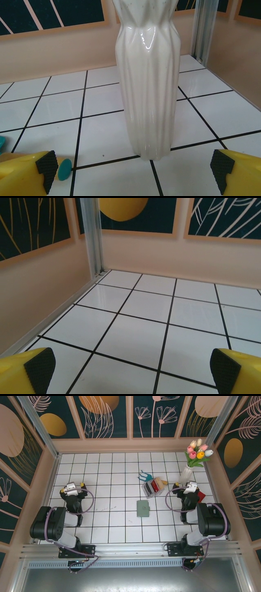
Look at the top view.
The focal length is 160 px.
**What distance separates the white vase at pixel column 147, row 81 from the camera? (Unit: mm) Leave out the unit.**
139

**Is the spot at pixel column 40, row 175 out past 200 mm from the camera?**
nope

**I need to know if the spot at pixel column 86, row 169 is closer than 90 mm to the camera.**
nope

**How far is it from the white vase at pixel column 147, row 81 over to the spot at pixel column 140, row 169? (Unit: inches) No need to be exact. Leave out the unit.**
5

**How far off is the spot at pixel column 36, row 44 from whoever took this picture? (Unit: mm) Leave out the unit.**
429

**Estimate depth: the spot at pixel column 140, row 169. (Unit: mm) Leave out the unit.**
200

